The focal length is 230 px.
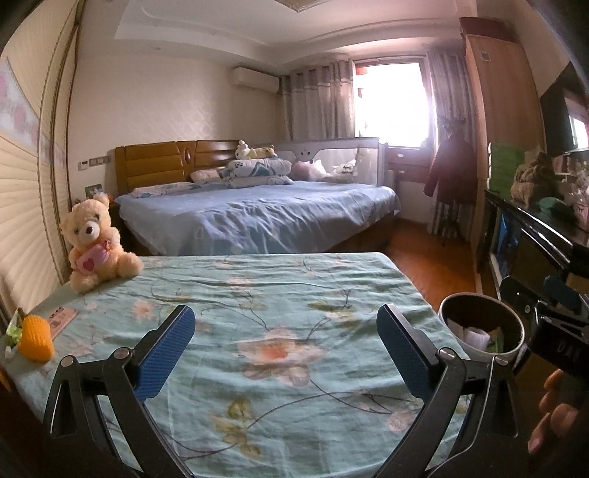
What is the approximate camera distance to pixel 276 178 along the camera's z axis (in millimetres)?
2022

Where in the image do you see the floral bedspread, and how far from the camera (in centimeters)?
(276, 293), 40.1 centimeters

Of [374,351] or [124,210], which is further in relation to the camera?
[124,210]

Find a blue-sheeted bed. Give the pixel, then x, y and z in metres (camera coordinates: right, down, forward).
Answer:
(257,217), at (-0.087, -0.084, 0.771)

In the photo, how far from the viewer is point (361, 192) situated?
141.5 centimetres

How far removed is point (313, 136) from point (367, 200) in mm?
2089

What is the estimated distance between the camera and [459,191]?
1.682 meters

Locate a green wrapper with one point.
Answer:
(12, 327)

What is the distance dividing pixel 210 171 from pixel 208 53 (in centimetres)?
163.6

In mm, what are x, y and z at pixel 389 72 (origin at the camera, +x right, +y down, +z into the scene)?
(1398, -2232, 2135)

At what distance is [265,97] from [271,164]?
200.4cm

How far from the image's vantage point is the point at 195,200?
1.213 m

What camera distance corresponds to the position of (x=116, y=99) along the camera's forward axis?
163.4cm

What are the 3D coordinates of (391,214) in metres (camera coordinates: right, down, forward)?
(0.909, -0.228, 1.768)

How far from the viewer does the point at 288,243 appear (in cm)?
81.1

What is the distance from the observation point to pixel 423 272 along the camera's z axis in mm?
1437

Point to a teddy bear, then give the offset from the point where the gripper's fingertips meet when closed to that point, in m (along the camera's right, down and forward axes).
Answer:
(96, 242), offset (-0.413, -0.033, 0.246)

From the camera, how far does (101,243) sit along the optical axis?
0.383 meters

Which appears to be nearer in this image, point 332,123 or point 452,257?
point 452,257

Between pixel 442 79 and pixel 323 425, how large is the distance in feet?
9.892

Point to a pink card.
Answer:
(60,318)

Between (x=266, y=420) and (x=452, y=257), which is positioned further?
(x=452, y=257)
